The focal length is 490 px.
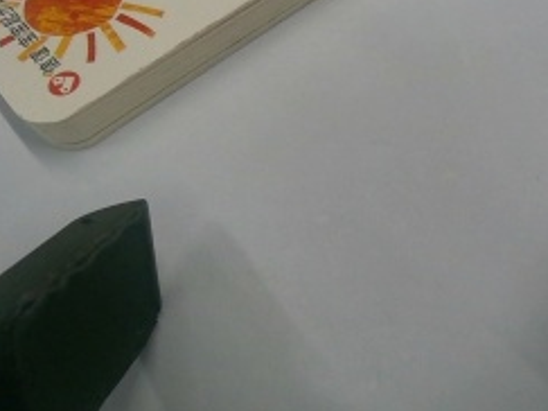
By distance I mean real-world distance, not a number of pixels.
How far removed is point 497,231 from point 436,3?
0.220 ft

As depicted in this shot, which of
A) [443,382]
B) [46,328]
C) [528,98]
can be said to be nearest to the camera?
[46,328]

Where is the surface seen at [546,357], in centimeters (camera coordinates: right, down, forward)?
(5.1, 2.9, 8.6)

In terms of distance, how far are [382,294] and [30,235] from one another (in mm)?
74

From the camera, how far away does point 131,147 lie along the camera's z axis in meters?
0.12

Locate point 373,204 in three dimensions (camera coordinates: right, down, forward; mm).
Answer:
(21, 0, 104)

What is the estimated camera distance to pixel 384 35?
0.12 m

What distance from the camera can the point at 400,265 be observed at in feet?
0.32

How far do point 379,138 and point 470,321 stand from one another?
4.5cm

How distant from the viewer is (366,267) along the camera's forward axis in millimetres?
98

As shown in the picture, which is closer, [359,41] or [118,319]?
[118,319]

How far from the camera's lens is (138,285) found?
0.08 m

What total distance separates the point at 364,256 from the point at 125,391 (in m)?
0.05

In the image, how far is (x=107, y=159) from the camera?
0.383ft

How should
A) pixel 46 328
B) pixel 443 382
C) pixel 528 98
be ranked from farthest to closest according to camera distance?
pixel 528 98 > pixel 443 382 > pixel 46 328

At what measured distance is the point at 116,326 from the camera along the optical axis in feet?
0.24

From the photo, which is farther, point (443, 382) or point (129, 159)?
point (129, 159)

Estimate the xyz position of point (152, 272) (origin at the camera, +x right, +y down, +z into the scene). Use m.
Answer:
(-0.020, 0.011, 0.085)

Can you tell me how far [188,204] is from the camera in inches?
4.29

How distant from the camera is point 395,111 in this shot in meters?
0.11

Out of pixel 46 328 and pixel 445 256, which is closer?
pixel 46 328

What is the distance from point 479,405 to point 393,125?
62 mm

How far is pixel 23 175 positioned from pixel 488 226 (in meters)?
0.10
